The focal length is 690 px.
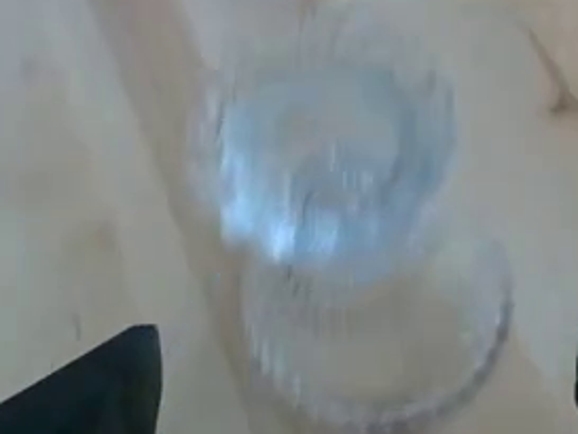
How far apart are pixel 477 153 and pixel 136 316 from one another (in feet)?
0.339

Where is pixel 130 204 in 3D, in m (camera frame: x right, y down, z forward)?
(-0.046, -0.004, 0.205)

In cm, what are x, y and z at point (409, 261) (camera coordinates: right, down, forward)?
(3.2, 1.2, 18.0)

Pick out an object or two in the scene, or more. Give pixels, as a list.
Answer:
- clear glass vase [354,229]

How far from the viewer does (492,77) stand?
7.70 inches

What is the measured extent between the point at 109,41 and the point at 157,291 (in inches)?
3.51

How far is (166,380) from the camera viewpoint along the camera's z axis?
0.183 meters

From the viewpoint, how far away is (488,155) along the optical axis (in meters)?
0.187

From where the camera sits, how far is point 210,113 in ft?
0.691

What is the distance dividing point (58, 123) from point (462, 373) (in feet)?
0.473

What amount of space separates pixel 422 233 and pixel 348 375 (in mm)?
42

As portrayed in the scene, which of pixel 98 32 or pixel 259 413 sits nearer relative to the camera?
pixel 259 413

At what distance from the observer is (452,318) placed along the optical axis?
6.77 inches

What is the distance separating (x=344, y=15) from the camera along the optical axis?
21.4cm

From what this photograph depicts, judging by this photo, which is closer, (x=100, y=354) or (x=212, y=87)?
(x=100, y=354)

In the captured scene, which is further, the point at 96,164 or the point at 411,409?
the point at 96,164

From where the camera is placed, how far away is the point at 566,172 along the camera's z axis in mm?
180

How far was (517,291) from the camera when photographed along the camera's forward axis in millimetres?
171
